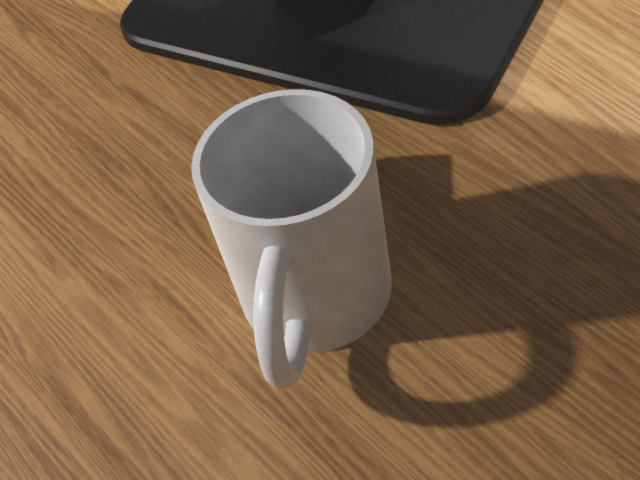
The mug located at (315,248) is it farther from camera than pixel (372,102)? (yes/no)
Answer:
no
From the camera, how far is pixel (55,58) in inches?
Answer:
about 19.6in
pixel (210,406) or pixel (183,245) nearer to camera
Answer:
pixel (210,406)
I'm trying to tell which is farther from the camera, pixel (5,274) or pixel (313,338).
Answer:
pixel (5,274)
Work out how far pixel (372,102) is from the mug located at (315,248). In inches, please.
Answer:
about 5.7in
How far away from the viewer does pixel (485,69) sit in inches?
Answer:
about 16.8in
